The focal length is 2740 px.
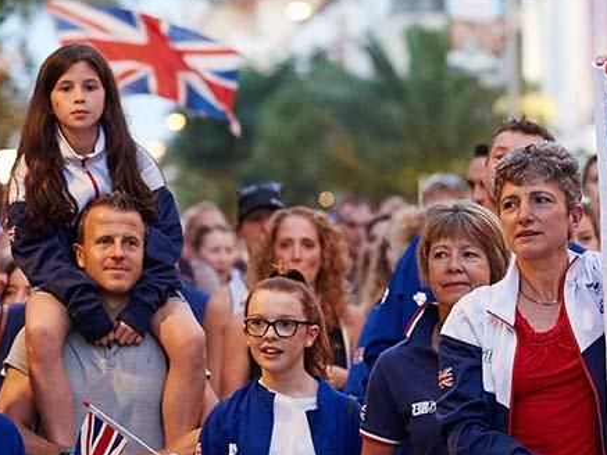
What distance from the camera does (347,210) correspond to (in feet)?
63.6

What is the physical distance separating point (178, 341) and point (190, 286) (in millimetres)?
3695

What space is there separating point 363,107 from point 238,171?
65.6 feet

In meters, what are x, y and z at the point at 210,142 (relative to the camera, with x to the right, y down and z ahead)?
(-2.57, -2.36, 76.22)

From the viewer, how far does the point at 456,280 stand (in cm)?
853

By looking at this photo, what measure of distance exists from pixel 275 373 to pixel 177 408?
330 mm

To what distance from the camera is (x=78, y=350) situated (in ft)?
28.2

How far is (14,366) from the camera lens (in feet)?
28.5

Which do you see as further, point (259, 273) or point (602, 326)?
point (259, 273)

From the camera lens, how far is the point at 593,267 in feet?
25.5

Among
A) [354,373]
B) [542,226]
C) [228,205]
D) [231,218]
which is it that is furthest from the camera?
[228,205]

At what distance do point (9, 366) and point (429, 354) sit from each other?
1339 millimetres

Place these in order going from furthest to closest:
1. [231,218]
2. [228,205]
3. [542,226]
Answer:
[228,205], [231,218], [542,226]

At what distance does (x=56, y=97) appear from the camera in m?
8.79

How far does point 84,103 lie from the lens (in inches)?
345

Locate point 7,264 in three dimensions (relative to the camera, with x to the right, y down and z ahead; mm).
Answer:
(-1308, 163, 12229)

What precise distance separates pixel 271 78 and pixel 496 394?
221 ft

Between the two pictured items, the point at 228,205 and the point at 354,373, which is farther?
the point at 228,205

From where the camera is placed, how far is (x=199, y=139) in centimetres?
7623

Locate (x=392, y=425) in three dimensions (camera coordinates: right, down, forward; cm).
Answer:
(27, 61, 840)

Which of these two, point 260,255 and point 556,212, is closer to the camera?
point 556,212

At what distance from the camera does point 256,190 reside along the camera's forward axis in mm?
14115

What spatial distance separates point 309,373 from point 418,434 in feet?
2.06
